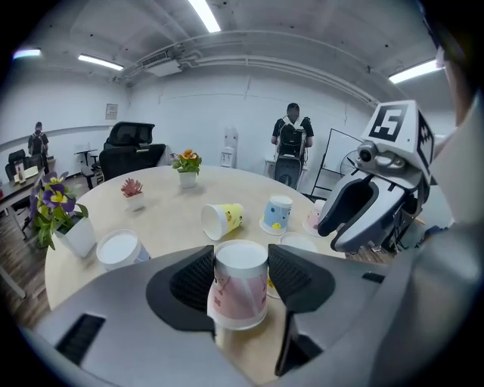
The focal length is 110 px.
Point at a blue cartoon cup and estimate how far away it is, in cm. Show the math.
Location: (274, 221)
Endpoints: (264, 212), (288, 217)
Apparent size = sqrt((288 - 264)**2 + (217 - 212)**2) = 25 px
Real size ~ 5.6 cm
Depth = focal length * real size / apparent size = 110 * 5.6 / 25 = 24.6 cm
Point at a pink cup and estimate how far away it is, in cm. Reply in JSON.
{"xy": [236, 262], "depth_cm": 8.6}
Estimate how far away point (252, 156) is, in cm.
261.6
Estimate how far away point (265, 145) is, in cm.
249.3
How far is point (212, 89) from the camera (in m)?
2.225
